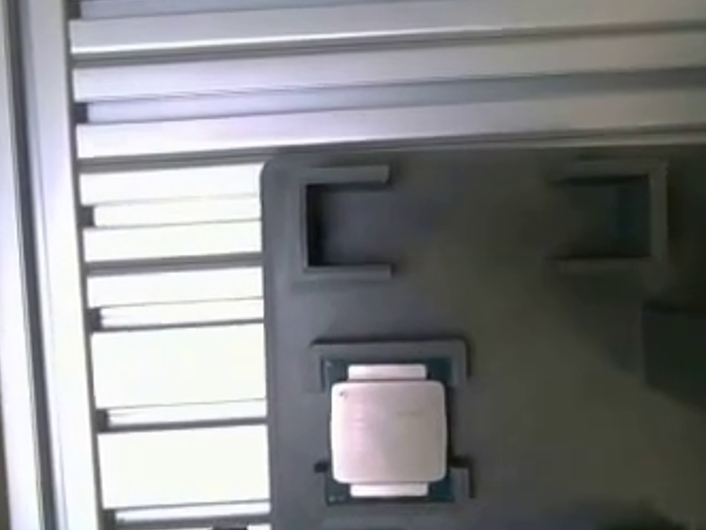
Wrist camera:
> Roughly how far is the point at (243, 324) from the grey tray near (558, 330) in the actual scene? [centimeters] Roughly is fine. Spell it out.
Twelve centimetres
> What is the depth value of the cpu near (388, 424)? [centimeters] Roughly is fine. Spell it out.
Thirty centimetres
> Could you estimate how far the point at (373, 456) is from the camera? [centimeters] Roughly is fine. Spell it out.
Thirty centimetres
> In this picture, how far from the camera is the point at (22, 360)? [centimeters] Roughly is fine. Spell it out.
Thirty-two centimetres
> How far from the point at (20, 62) is the cpu near (388, 424)? [centimeters] Roughly is fine. Spell it out.
Twenty centimetres
> distance from camera to the grey tray near (558, 330)? [centimeters] Roughly is fine. Spell it out.
Thirty-one centimetres
> Find the depth of the point at (419, 518). [centimeters] Roughly is fine. Spell it out.
Thirty-one centimetres
